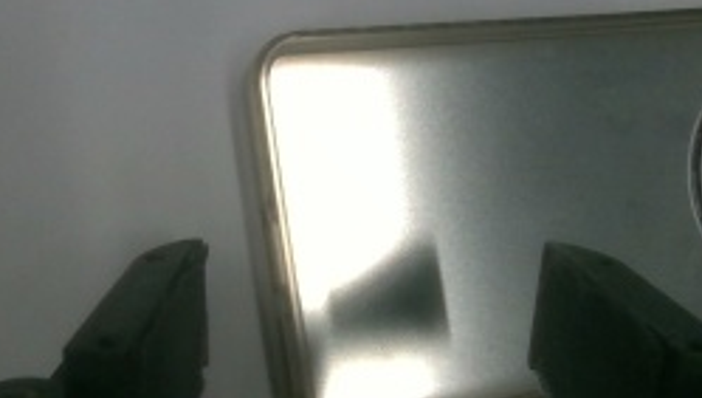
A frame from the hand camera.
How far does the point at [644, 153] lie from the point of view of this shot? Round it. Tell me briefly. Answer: The camera sees the point at [644, 153] at a depth of 15 centimetres.
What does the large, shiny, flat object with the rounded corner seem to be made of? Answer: Metal
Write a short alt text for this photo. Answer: Gripper above a shiny grey rectangular object
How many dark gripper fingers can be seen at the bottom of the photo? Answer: Two
